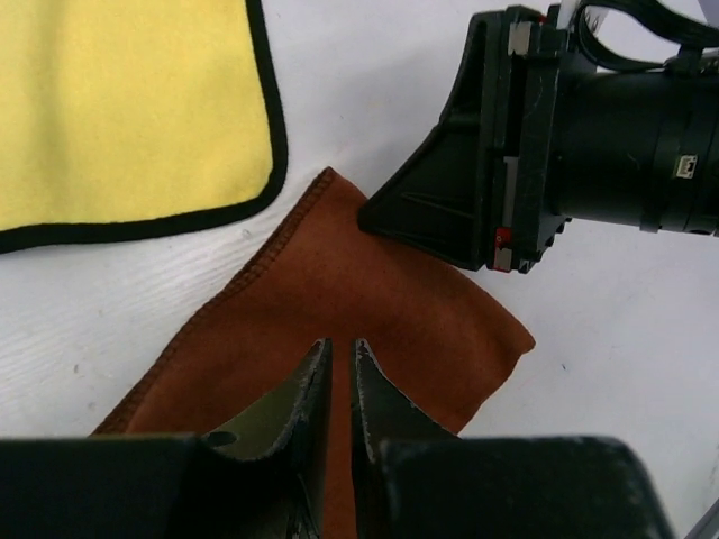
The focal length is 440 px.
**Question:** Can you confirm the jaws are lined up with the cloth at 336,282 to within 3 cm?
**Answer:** nope

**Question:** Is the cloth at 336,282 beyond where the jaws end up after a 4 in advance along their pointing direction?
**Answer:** nope

